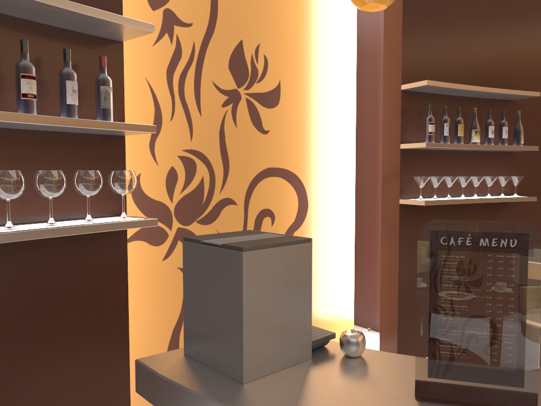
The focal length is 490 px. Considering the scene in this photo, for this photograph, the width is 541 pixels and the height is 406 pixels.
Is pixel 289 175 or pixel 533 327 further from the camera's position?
pixel 289 175

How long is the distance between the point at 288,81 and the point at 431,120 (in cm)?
118

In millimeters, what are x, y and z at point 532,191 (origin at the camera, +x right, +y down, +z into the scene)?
(2361, -106, 4446)

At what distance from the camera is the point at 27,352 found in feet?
6.80

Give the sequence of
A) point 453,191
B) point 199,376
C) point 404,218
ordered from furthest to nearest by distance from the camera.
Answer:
point 453,191 → point 404,218 → point 199,376

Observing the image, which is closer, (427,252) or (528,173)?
(427,252)

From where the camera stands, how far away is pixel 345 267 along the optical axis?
15.0ft

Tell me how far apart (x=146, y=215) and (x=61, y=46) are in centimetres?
141

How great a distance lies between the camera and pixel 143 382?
1.35m

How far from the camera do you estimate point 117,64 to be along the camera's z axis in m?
2.35

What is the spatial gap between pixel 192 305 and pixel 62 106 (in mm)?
1121

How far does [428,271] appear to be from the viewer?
113 cm

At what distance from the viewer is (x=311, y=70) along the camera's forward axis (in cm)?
419

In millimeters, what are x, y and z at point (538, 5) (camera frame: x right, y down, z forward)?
(2359, -1738, 4342)

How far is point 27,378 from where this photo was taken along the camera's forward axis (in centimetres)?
208

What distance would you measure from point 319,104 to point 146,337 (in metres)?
2.35

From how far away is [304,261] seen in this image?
1349 millimetres

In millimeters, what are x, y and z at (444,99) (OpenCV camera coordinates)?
(1408, -838, 3988)

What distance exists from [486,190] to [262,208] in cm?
195

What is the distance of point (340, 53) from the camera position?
4.40m

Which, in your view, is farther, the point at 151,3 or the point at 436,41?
the point at 436,41

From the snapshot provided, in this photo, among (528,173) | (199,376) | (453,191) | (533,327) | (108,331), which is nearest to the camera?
(533,327)

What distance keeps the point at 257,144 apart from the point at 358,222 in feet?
5.74
